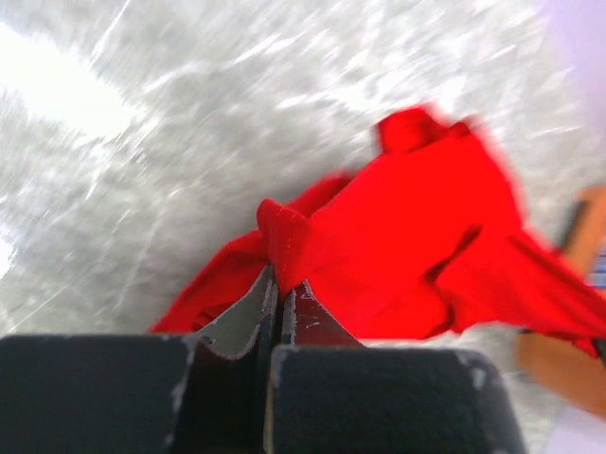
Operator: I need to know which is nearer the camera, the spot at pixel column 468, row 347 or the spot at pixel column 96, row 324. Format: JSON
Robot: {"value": "spot at pixel column 96, row 324"}
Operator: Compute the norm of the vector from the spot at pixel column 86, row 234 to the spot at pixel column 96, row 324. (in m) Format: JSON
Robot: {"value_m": 0.064}
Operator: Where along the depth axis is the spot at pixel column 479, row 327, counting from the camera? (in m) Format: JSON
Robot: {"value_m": 0.505}
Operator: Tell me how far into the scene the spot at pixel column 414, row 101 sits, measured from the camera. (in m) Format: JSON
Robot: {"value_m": 0.374}
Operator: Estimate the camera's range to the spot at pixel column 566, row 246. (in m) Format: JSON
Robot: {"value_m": 0.588}
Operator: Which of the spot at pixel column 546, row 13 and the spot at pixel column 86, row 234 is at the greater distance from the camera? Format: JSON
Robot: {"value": "spot at pixel column 546, row 13"}
